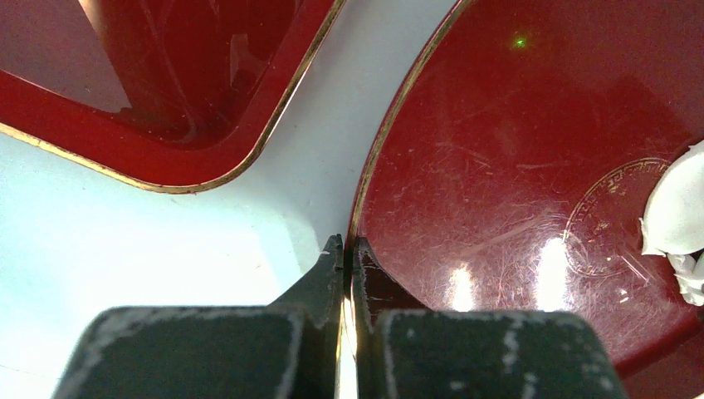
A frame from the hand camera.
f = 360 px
Which side of centre, right or left, is the only one the round red plate at 498,150 is absent from?
Answer:
left
If you guide a person sharing the camera's view toward the round red plate at 498,150 by clock directions, with 12 straight ahead, is it closer to 3 o'clock or 9 o'clock?
Answer:
3 o'clock
If the robot turned its wrist camera as little as possible so that the square red tray at 191,92 just slipped out of view, would it turn left or right?
Answer:
right
